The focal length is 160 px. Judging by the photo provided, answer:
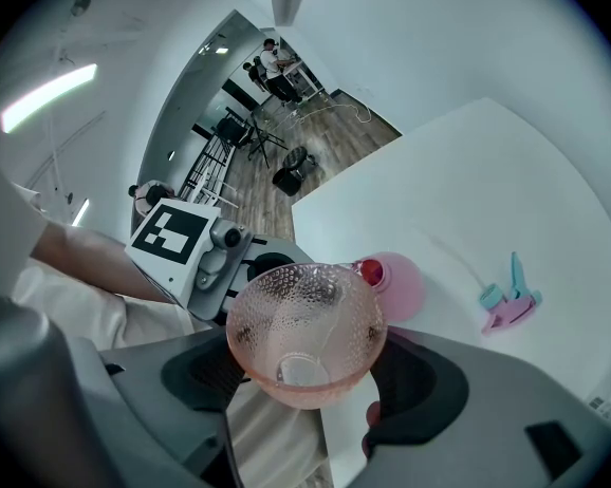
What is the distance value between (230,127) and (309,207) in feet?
11.989

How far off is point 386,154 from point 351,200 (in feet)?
0.448

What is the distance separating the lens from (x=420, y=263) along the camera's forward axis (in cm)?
21.3

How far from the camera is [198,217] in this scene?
0.411ft

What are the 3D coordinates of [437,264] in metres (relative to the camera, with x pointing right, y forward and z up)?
(0.194, 0.196, -0.030)

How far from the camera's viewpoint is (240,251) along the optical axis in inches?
5.38

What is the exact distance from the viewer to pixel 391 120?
1.110 metres

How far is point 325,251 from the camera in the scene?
0.334 m

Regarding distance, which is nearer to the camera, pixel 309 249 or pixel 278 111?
pixel 309 249

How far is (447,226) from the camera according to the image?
20.0cm

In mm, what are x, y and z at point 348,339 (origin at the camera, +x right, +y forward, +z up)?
(25, 84, -57)

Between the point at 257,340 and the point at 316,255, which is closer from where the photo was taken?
the point at 257,340

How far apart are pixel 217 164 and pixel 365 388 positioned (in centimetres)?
500.5

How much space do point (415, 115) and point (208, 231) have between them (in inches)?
46.94

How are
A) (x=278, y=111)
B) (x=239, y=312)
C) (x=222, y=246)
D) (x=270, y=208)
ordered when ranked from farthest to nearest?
(x=278, y=111) → (x=270, y=208) → (x=222, y=246) → (x=239, y=312)

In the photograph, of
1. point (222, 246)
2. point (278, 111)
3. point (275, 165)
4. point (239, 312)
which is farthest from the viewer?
point (278, 111)

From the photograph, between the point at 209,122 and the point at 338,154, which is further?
the point at 209,122

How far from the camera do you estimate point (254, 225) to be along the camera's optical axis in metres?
2.128

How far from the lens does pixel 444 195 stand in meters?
0.214

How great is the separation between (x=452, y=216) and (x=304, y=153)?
174.8 centimetres

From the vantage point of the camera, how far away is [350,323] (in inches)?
3.44

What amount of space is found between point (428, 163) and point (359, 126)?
1838 mm

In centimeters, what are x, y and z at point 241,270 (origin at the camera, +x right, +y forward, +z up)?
(-5.4, 13.0, -2.3)
